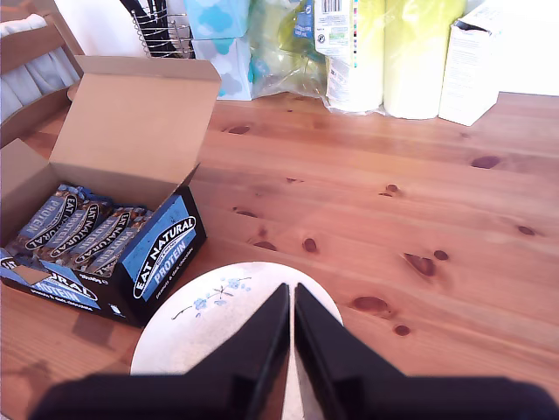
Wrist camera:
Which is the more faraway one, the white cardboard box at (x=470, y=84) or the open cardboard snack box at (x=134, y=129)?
the white cardboard box
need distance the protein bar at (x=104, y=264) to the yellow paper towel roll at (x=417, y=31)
0.529 m
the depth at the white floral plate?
0.414 m
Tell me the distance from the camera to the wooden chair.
0.820 m
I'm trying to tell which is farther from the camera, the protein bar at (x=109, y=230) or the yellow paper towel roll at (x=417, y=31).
the yellow paper towel roll
